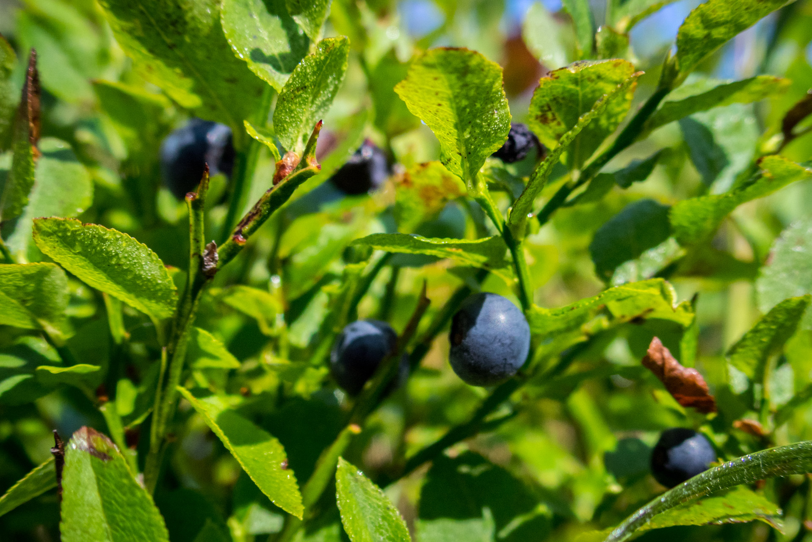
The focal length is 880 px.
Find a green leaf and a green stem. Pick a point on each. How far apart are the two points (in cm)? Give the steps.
Green leaf: at (616, 306), depth: about 8.0 cm
Green stem: at (178, 333), depth: about 7.1 cm
Difference across the image: about 3.7 cm
Depth difference = 8.0 - 7.1 = 0.9 cm
Total distance = sqrt(difference across the image^2 + depth difference^2) = sqrt(3.7^2 + 0.9^2) = 3.8 cm
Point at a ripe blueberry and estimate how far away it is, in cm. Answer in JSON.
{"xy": [488, 340], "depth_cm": 7.5}
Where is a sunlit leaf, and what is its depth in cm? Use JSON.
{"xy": [109, 262], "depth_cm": 6.8}
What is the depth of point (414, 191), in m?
0.083
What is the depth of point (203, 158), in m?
0.096
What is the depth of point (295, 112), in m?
0.068
